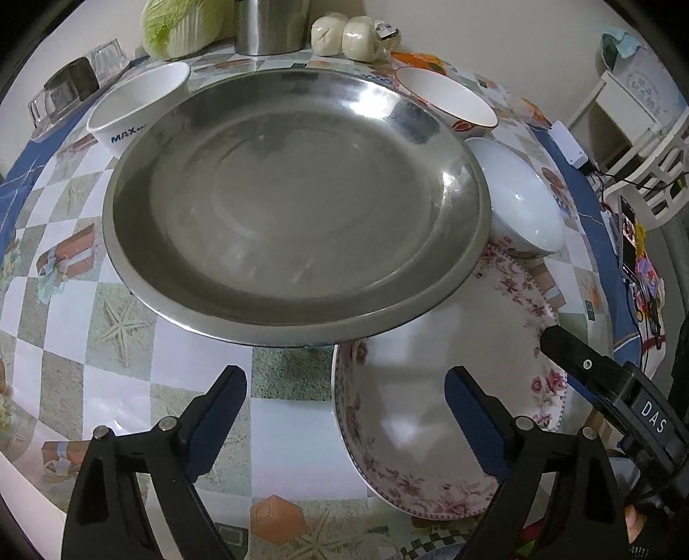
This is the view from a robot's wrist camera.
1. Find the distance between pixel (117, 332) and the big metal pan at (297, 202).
5.9 inches
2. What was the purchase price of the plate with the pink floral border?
The price of the plate cannot be determined from the photo.
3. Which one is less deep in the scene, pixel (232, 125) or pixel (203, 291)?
Pixel (203, 291)
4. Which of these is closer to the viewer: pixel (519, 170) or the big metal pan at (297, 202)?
The big metal pan at (297, 202)
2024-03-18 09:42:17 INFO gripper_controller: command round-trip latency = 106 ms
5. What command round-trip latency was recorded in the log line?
The recorded command round-trip latency was 106 ms.
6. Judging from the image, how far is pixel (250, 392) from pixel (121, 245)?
4.1 inches
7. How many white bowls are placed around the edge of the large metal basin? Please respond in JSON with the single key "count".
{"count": 3}
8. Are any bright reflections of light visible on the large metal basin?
Yes, bright reflections are visible on the basin, particularly towards its upper right side.
